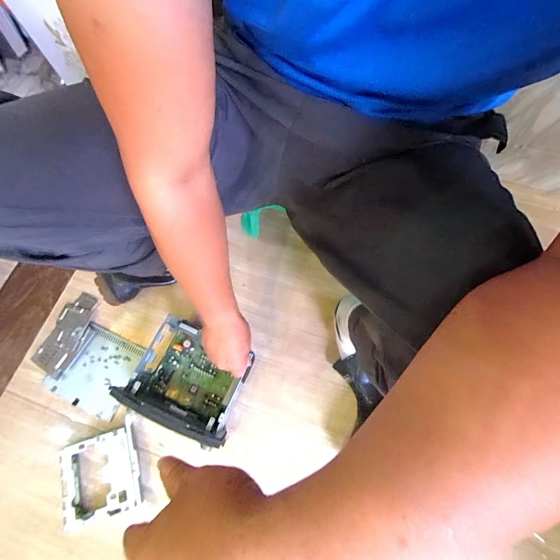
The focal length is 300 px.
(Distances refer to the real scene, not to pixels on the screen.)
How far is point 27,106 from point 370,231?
1.160 ft

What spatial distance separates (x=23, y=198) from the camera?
0.28 metres

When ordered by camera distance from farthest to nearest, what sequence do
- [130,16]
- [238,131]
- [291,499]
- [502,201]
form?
1. [238,131]
2. [502,201]
3. [130,16]
4. [291,499]

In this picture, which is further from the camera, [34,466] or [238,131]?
[34,466]

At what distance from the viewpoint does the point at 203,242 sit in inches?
13.42

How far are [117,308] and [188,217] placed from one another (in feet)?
1.59

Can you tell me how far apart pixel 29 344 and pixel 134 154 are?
0.64 metres

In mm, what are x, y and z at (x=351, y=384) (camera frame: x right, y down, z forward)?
(144, 211, 601)

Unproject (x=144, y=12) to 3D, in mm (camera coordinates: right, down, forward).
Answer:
(-78, -154, 172)

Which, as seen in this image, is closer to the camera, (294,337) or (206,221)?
(206,221)

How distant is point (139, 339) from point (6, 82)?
0.84 meters

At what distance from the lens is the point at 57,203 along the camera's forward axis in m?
0.30

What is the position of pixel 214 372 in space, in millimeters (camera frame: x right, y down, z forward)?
(-137, 193, 620)

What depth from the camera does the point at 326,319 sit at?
664 millimetres

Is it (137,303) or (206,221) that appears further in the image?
(137,303)

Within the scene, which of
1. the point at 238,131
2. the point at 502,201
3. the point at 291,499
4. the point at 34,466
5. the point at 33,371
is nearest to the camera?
the point at 291,499

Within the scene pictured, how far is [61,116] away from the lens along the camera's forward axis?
0.961ft

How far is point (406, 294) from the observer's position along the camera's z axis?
10.42 inches

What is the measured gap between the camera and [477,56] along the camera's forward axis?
0.22 m

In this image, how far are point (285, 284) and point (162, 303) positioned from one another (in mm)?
287

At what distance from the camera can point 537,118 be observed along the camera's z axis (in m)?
0.68

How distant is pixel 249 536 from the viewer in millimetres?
131

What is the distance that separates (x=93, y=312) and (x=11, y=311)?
0.646 feet
